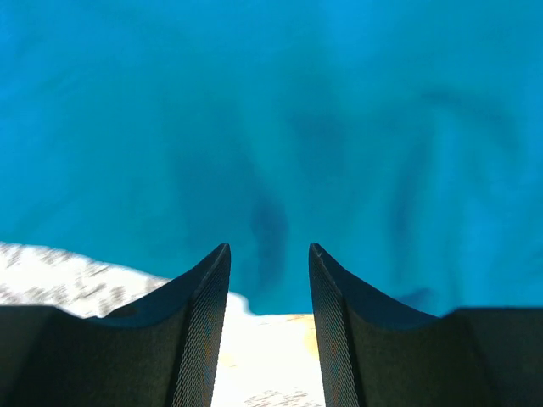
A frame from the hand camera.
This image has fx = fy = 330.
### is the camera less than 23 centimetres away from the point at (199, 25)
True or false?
True

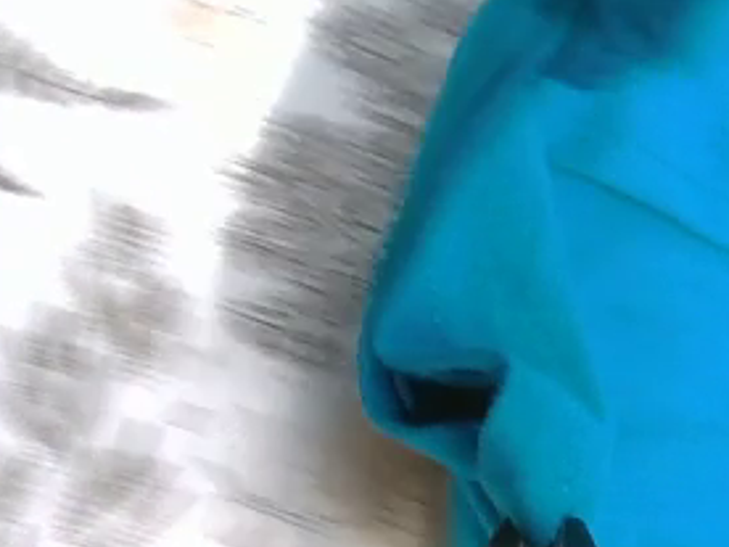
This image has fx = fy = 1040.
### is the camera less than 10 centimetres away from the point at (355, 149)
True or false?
False

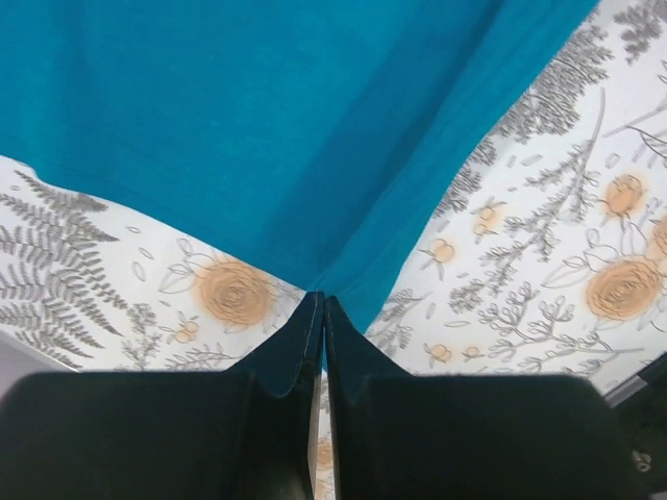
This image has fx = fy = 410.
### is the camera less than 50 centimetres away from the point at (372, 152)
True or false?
True

